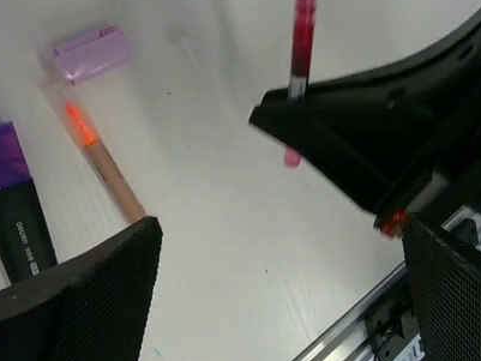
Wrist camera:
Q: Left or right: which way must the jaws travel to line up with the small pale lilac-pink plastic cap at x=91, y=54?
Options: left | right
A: left
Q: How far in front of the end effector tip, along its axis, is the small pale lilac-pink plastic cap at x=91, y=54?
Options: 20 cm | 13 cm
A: 13 cm
